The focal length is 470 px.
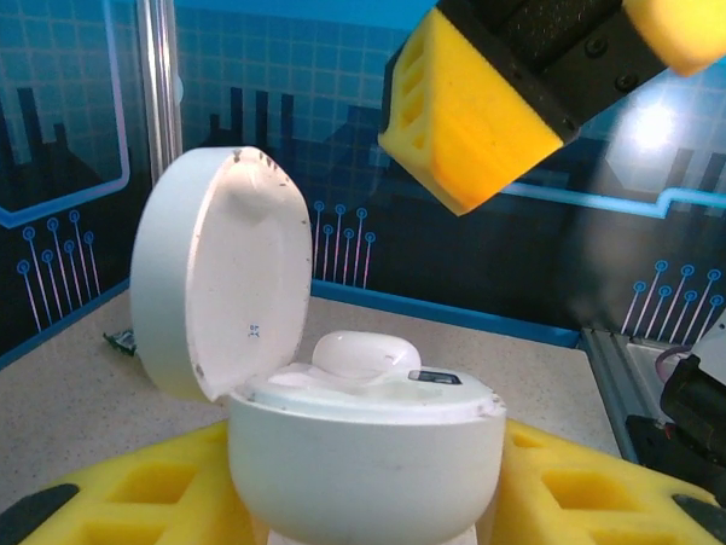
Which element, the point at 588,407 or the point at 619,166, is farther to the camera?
the point at 619,166

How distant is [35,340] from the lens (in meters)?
0.626

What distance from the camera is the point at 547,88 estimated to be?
155mm

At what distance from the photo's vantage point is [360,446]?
4.9 centimetres

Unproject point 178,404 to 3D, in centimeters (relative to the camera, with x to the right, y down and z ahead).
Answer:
(-20.5, 14.6, 52.1)

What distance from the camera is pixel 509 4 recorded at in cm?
14.2

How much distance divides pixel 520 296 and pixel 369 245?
0.261 m

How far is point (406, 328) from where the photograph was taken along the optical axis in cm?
70.9

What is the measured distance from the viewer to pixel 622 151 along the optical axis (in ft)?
2.109

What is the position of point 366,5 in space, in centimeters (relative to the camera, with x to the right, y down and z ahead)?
(0.5, -37.2, 64.8)

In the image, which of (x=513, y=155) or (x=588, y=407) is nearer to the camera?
(x=513, y=155)

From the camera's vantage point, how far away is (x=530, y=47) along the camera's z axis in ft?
0.493

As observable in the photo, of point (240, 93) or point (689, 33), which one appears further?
point (240, 93)

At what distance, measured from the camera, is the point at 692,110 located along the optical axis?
1.986 feet

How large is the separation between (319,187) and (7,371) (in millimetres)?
483

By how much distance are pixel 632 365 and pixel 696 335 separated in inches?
5.73

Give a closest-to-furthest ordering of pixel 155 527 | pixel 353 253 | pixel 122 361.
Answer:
pixel 155 527
pixel 122 361
pixel 353 253

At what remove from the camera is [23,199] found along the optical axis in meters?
0.575

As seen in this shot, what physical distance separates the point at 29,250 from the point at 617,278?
2.709 feet

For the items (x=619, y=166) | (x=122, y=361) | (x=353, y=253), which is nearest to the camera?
(x=122, y=361)

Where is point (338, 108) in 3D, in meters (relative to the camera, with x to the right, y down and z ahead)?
(-0.036, -0.250, 0.713)

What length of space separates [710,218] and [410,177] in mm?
429

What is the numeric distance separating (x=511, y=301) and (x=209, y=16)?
646mm
